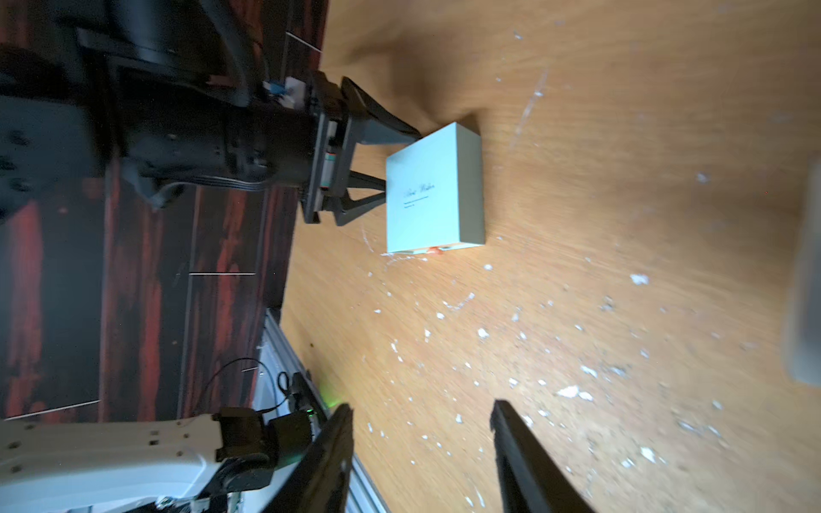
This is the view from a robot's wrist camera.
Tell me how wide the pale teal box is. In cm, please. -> 9.1 centimetres
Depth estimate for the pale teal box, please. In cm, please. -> 23.8 centimetres
